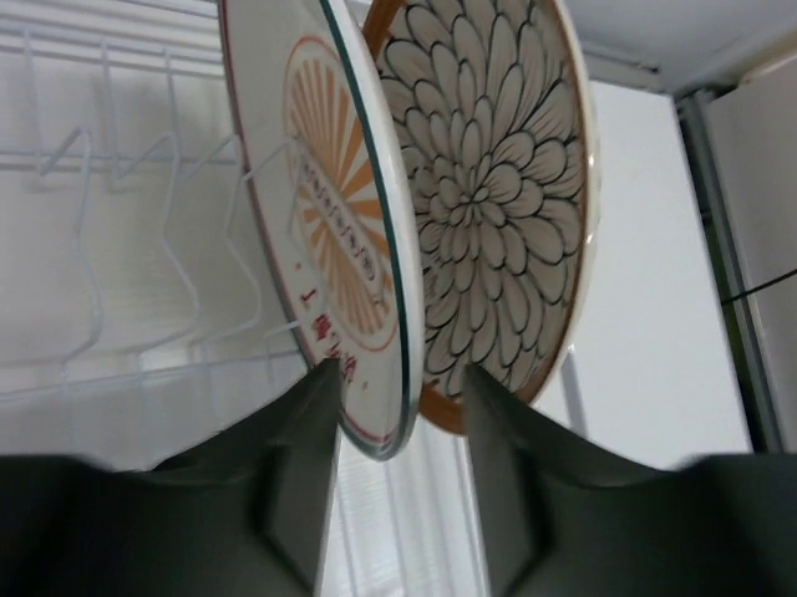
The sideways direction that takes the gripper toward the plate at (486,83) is right.
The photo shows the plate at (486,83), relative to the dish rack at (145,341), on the right.
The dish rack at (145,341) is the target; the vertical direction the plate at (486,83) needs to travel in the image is down.
